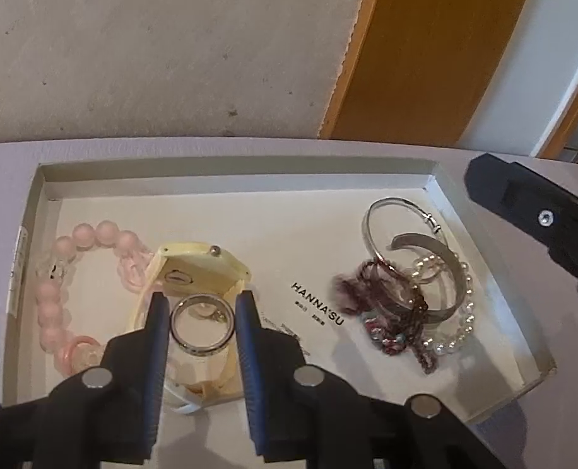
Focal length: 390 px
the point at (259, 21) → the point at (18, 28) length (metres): 0.170
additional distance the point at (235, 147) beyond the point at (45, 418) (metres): 0.240
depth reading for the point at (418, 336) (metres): 0.212
